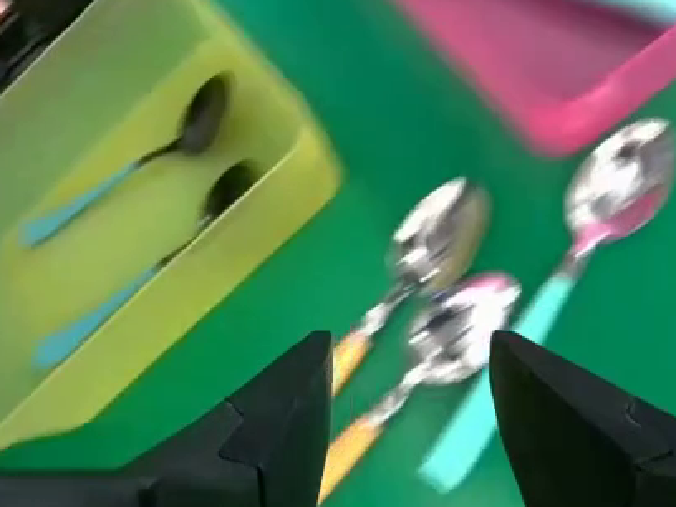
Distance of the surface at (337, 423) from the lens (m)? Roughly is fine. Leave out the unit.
0.28
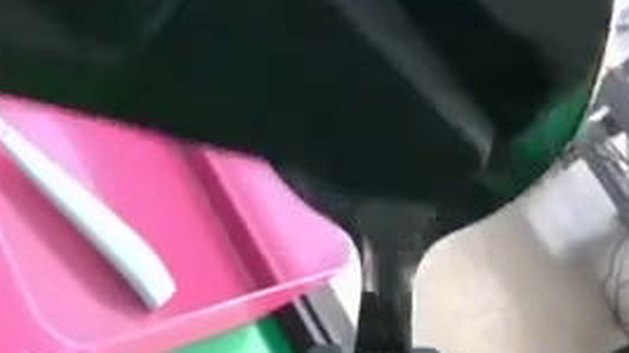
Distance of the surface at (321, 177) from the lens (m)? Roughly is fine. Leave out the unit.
0.08
